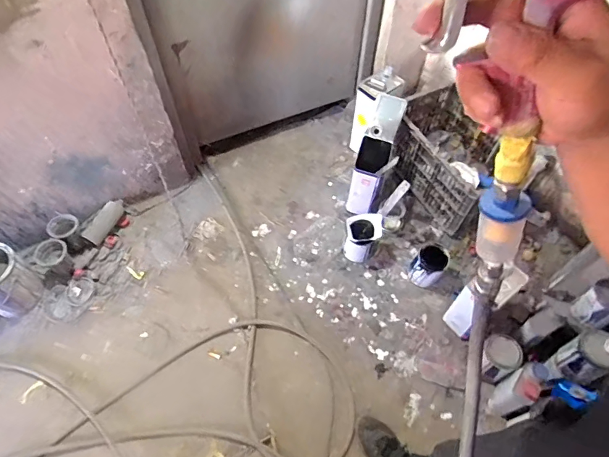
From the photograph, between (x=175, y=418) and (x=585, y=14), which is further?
(x=175, y=418)

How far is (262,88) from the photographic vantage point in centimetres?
170.0

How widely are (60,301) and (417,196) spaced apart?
1401 mm

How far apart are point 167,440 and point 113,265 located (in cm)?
64.5

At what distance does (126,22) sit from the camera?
1.110m

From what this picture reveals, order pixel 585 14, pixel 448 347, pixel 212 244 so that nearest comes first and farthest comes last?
pixel 585 14 → pixel 448 347 → pixel 212 244

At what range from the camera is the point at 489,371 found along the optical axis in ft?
4.271

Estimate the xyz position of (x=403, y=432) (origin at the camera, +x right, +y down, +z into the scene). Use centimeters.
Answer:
(29.7, 61.6, 126.8)

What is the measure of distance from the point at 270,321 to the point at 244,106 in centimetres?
87.8

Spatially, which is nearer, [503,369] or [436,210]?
[503,369]

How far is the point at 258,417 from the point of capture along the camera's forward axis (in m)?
1.257

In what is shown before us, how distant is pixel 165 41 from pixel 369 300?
3.628 feet

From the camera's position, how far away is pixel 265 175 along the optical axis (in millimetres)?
1915

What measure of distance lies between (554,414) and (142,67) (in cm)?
127.2

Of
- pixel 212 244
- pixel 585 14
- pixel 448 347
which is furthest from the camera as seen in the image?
pixel 212 244

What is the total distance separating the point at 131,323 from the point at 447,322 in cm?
105.8

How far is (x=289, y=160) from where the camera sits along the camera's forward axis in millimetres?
1928

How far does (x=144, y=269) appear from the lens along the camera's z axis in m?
1.522

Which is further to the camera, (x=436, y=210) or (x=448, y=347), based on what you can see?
(x=436, y=210)

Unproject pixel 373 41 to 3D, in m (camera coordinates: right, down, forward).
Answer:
(0.296, -0.796, 1.789)

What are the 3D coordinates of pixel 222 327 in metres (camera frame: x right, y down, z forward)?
(-0.274, 0.329, 1.405)

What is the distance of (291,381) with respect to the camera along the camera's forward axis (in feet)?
4.313

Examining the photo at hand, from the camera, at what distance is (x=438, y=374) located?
53.83 inches
